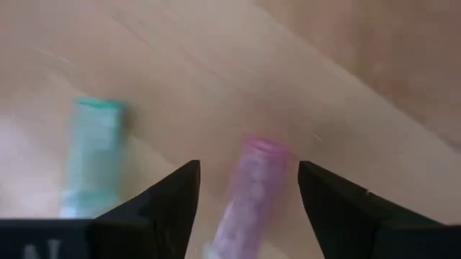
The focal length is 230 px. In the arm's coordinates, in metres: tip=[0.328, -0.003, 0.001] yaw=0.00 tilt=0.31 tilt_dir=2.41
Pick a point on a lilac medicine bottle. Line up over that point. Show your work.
Lilac medicine bottle: pixel (252, 190)
Spot straight below the gripper: (253, 165)
Offset right in the picture ≈ 0.000 m
Offset up in the picture ≈ -0.013 m
Picture right, in the arm's axes = (cos(yaw), sin(yaw)) = (cos(0.00), sin(0.00)) = (1.000, 0.000)
Picture up, in the arm's axes = (-sin(yaw), cos(yaw)) = (0.000, 1.000)
Move = offset right · picture right + offset up · picture up = 0.000 · (1.000, 0.000) + (-0.013) · (0.000, 1.000) = (0.000, -0.013) m
Goal = tip + move = (0.328, -0.003) + (0.000, -0.013) = (0.328, -0.016) m
Length of the move = √(0.000² + (-0.013)²) = 0.013 m
Lined up to begin with (within 0.02 m)? 0.013 < 0.02, so yes
